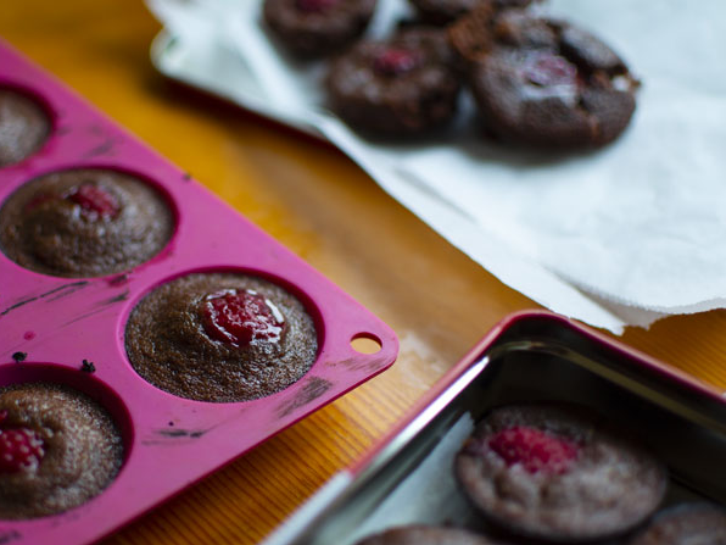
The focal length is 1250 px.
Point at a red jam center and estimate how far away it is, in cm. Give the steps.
Location: (534, 450)
Endpoints: (489, 440), (575, 457)
Size in the image = sqrt((575 - 489)^2 + (457 - 440)^2) = 88 px
True size ≈ 2.0 cm
Depth = focal length * true size / size in the image = 1250 * 2.0 / 88 = 28.4 cm
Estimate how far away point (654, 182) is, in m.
0.389
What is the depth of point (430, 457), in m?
0.291
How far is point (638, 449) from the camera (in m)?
0.285
